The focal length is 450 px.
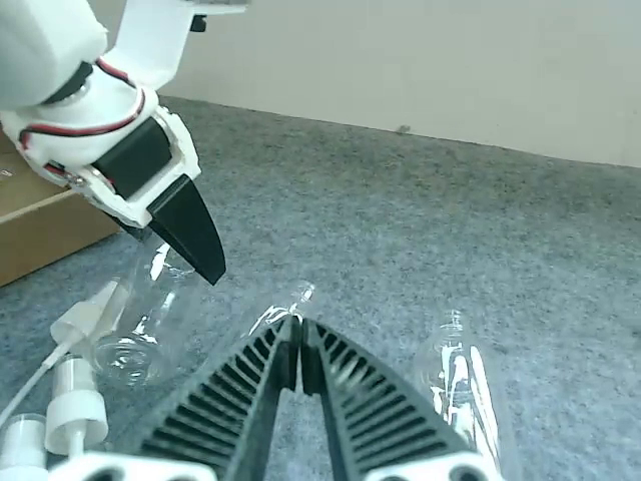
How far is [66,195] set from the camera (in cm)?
25.0

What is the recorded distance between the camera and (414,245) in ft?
1.03

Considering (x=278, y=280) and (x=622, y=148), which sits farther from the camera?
(x=622, y=148)

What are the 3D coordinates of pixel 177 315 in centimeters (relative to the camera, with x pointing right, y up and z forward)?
(-8.6, -4.1, 25.1)

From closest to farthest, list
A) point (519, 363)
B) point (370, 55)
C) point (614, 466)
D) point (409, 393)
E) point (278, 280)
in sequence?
1. point (409, 393)
2. point (614, 466)
3. point (519, 363)
4. point (278, 280)
5. point (370, 55)

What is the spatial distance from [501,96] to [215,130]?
0.26 meters

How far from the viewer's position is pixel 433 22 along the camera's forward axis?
1.235ft

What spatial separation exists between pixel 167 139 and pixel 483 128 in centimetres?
32.3

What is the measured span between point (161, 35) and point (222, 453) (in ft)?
0.53

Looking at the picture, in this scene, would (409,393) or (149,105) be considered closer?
(409,393)

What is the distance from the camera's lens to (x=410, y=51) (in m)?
0.39

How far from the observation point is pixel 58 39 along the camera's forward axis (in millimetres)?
143

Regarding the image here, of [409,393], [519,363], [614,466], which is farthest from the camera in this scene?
[519,363]

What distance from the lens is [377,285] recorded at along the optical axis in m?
0.28

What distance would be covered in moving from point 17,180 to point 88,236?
102 mm

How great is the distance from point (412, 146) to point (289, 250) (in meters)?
0.18

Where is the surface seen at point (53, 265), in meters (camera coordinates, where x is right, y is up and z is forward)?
(-0.166, -0.014, 0.270)

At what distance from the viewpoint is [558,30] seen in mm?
365

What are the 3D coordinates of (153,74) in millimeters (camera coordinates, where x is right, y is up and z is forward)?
(-72, 67, 183)

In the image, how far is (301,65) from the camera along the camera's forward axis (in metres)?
0.42

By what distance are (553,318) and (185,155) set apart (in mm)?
229

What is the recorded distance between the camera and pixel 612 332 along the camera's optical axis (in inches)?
10.69

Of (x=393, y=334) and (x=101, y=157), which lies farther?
(x=393, y=334)
